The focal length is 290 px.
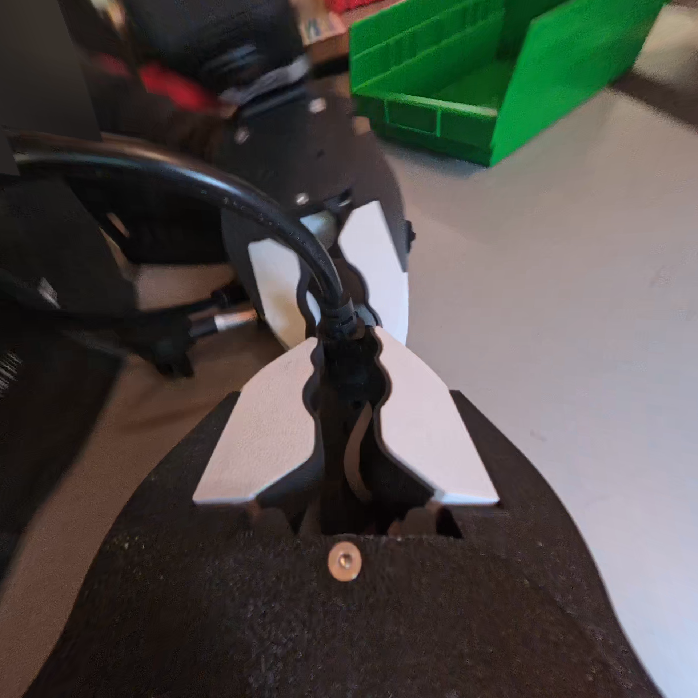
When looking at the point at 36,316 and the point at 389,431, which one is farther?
the point at 36,316

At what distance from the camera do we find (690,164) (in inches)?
9.69

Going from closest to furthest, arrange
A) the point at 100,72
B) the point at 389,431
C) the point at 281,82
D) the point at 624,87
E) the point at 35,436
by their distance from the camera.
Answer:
1. the point at 389,431
2. the point at 281,82
3. the point at 35,436
4. the point at 100,72
5. the point at 624,87

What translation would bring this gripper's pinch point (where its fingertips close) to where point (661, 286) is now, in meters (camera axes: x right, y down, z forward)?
(0.202, -0.032, 0.044)

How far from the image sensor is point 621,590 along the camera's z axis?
0.384ft

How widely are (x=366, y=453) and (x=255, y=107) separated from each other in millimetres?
182

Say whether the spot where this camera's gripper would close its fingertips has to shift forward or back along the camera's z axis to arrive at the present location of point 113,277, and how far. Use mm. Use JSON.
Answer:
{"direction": "forward", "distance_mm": 119}

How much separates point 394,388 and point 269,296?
105 millimetres

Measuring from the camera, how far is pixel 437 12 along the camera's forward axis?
0.36m

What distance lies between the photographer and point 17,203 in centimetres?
19.1

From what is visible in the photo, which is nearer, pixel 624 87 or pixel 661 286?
pixel 661 286

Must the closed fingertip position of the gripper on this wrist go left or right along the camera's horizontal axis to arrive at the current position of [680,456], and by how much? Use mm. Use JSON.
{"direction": "right", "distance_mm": 156}

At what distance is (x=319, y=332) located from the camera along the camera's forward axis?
134mm

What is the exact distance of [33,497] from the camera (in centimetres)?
18.7

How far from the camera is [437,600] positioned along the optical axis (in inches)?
1.75

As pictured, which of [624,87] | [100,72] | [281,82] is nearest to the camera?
[281,82]

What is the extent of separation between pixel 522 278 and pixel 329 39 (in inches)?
23.67

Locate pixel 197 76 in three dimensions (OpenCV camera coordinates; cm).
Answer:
(-4.5, -8.1, 8.7)

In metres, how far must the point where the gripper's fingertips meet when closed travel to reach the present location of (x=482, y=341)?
0.10

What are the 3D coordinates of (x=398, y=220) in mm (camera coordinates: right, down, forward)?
(26, -68, 155)

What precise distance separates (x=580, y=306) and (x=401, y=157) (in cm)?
26.8

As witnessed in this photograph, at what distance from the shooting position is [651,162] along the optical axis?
257 millimetres

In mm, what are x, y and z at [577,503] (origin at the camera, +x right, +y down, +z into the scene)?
(105, 71, 135)

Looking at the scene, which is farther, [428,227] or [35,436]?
[428,227]

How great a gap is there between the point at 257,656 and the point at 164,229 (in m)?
0.37

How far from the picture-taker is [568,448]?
148mm

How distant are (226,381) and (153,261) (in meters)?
0.20
